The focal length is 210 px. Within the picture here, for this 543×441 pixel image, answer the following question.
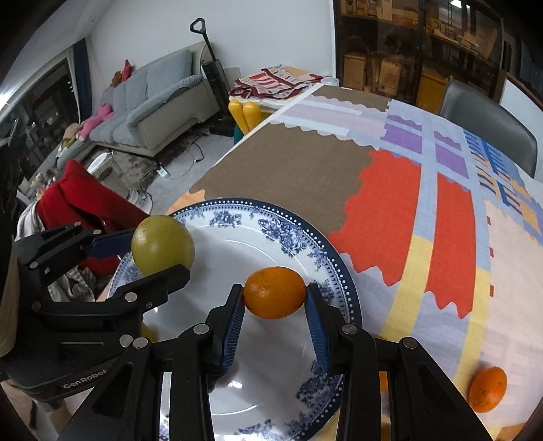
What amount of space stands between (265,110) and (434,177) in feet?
3.19

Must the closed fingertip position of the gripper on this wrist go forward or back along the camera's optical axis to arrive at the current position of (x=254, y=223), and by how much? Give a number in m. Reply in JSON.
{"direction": "forward", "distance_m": 0.046}

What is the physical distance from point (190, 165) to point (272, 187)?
150.7cm

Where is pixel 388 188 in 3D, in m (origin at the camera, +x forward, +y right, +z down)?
(0.197, 0.121, -0.048)

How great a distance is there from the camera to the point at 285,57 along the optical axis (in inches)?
42.68

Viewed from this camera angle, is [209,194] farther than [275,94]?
No

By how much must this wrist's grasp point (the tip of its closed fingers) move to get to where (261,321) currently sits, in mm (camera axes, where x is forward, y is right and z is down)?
(9, -11, 25)

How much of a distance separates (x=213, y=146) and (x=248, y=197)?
63.84 inches

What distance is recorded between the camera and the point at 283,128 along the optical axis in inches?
11.13

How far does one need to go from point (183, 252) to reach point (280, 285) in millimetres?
72

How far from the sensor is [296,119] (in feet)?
0.97

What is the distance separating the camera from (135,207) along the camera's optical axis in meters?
0.33

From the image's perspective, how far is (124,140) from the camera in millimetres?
1374

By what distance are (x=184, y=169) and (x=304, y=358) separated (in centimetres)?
163.2

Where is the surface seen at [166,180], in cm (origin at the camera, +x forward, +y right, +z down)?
(143.1, -84.3, -41.7)

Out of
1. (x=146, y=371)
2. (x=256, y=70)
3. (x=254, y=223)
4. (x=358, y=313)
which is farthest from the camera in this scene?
(x=256, y=70)

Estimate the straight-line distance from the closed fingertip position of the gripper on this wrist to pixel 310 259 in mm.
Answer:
38

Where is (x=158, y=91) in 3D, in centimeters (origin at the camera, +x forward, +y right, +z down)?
(151.1, -118.2, -144.3)

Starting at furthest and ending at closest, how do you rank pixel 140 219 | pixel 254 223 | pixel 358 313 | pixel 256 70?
1. pixel 256 70
2. pixel 140 219
3. pixel 254 223
4. pixel 358 313

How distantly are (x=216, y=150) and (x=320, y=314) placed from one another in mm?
1696

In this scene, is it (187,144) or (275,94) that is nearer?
(275,94)

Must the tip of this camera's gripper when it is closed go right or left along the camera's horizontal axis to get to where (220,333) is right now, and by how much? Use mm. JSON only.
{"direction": "left", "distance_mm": 23}

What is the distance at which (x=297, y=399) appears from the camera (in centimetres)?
10.1

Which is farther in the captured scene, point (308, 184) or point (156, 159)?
point (156, 159)

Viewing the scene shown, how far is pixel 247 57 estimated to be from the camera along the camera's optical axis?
3.914ft

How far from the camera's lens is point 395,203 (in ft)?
0.61

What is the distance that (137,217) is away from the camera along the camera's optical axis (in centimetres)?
32.1
